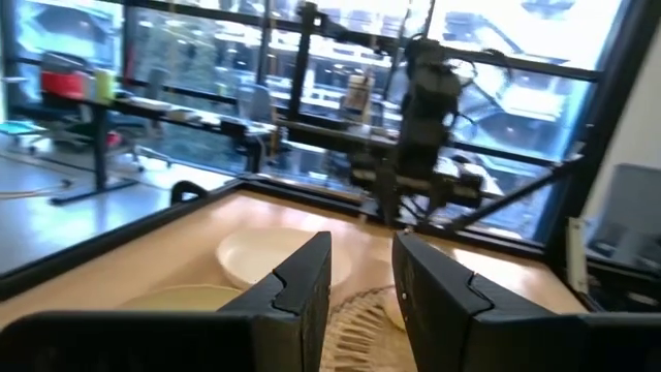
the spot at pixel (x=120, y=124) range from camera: 12 feet
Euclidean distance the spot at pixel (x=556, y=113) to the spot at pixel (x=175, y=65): 12 feet
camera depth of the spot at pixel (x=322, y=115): 4 feet
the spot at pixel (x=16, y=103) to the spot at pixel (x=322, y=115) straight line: 16 feet
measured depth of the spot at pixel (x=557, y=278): 2 feet
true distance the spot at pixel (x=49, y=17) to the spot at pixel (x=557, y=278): 17 feet
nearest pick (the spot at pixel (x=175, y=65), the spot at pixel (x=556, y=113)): the spot at pixel (x=556, y=113)
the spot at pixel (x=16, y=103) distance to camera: 13 feet
